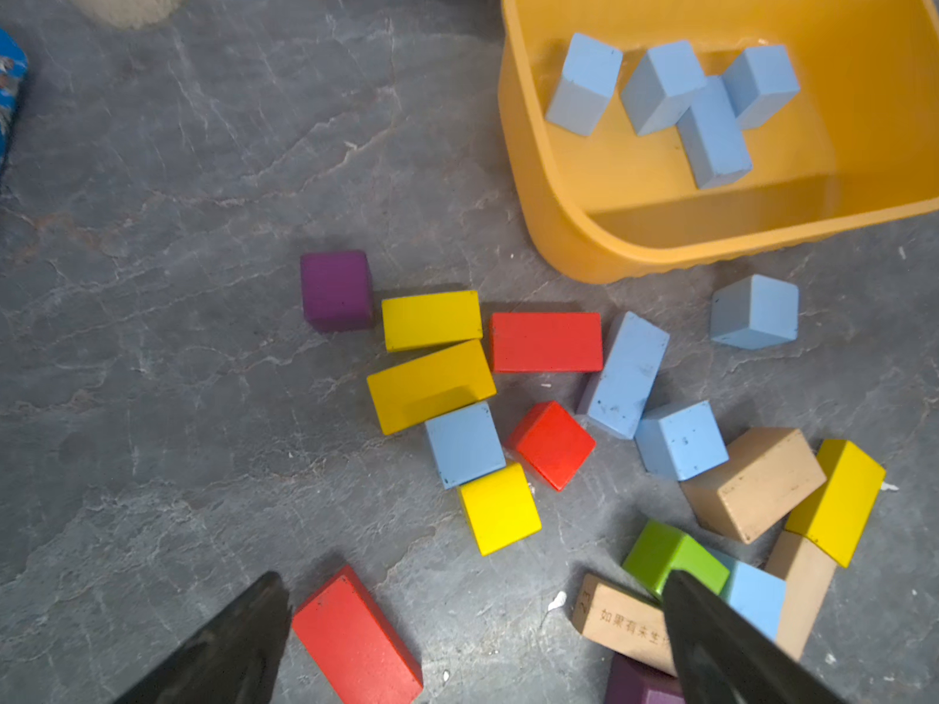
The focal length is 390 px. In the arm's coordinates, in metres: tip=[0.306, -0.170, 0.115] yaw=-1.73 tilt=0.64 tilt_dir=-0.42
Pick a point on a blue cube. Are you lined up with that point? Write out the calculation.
Blue cube: at (465, 443)
Where the gripper would land, going straight down: (435, 492)
Offset right in the image ≈ 0.011 m
Offset up in the image ≈ 0.024 m
Image right, in the arm's axes = (cos(yaw), sin(yaw)) = (cos(-1.73), sin(-1.73)) = (-0.159, -0.987)
Image up, in the arm's axes = (-sin(yaw), cos(yaw)) = (0.987, -0.159)
Move = offset right * image right + offset up * image up = 0.011 * (-0.159, -0.987) + 0.024 * (0.987, -0.159) = (0.022, -0.015) m
Goal = tip + move = (0.306, -0.170) + (0.022, -0.015) = (0.328, -0.185) m
Distance to move = sqrt(0.022^2 + (-0.015)^2) = 0.027 m
Lined up (within 0.02 m)? 0.027 >= 0.02, so no
